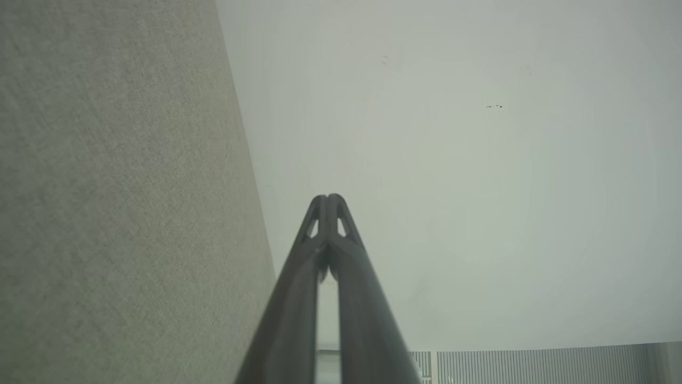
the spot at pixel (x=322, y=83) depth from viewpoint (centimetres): 54.5
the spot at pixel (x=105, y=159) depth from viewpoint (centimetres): 14.8
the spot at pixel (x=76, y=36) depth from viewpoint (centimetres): 12.8
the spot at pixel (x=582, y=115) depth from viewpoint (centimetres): 56.1
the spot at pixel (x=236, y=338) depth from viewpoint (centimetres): 32.1
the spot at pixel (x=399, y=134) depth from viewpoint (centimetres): 60.8
